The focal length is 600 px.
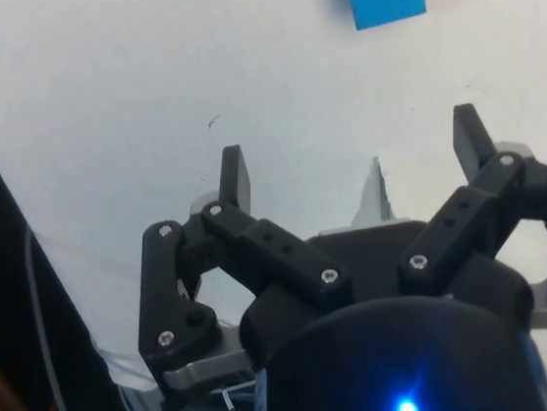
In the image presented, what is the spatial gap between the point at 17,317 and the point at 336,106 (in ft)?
2.45

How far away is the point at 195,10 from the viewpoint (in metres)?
0.48

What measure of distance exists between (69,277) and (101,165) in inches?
7.03

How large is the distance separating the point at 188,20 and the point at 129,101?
0.10m

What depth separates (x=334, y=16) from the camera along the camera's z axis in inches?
18.87

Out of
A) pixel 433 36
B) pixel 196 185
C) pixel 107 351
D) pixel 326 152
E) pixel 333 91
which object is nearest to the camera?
pixel 433 36

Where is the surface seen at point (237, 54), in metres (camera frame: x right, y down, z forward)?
(-0.030, -0.126, 0.505)

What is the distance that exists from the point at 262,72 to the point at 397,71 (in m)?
0.11

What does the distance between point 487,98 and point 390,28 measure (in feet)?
0.35

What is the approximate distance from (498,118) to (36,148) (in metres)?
0.43

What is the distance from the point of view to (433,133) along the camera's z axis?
1.767 ft

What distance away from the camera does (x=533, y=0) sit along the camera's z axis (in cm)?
46.1

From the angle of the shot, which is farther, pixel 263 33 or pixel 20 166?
pixel 20 166

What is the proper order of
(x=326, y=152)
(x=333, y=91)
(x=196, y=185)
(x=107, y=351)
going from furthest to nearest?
1. (x=107, y=351)
2. (x=196, y=185)
3. (x=326, y=152)
4. (x=333, y=91)

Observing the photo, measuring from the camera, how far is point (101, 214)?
2.074 feet

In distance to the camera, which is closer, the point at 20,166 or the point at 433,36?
the point at 433,36

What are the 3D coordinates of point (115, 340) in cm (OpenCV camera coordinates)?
(-20.5, 17.5, 77.2)

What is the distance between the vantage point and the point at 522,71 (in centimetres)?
49.7

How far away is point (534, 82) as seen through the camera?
50.2 cm

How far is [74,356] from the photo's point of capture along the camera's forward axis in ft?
3.60

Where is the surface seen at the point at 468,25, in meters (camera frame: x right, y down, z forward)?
(0.153, -0.141, 0.476)

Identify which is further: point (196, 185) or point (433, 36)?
point (196, 185)

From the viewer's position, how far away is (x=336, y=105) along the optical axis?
52.9 cm
